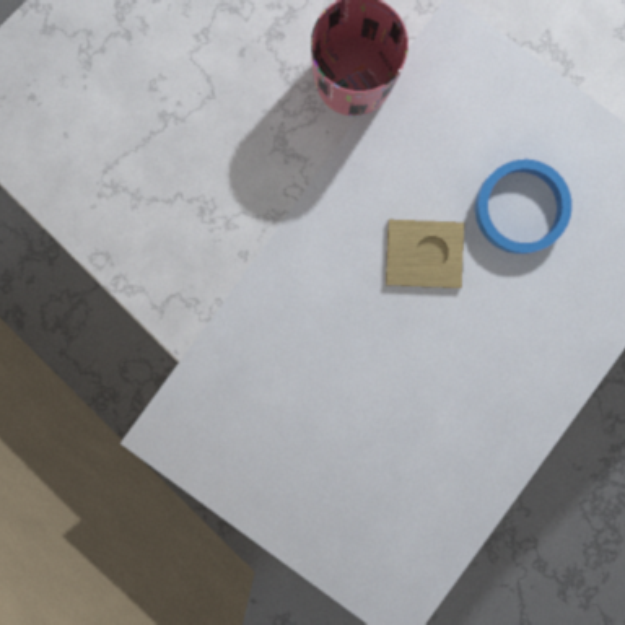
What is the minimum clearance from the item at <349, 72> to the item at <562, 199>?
Roughly 13.1 cm
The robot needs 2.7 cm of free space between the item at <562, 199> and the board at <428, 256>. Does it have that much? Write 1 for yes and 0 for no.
0
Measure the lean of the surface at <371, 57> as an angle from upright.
Roughly 90 deg
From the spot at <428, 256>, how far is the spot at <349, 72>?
Roughly 20.8 cm
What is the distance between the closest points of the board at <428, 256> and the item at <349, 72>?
Roughly 11.2 cm
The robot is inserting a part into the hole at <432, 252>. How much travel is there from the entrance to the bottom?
Roughly 0.7 cm
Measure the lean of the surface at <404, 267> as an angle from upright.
Roughly 90 deg
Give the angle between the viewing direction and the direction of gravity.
Roughly 1 deg
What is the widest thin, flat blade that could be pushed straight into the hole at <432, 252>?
Roughly 3.4 cm
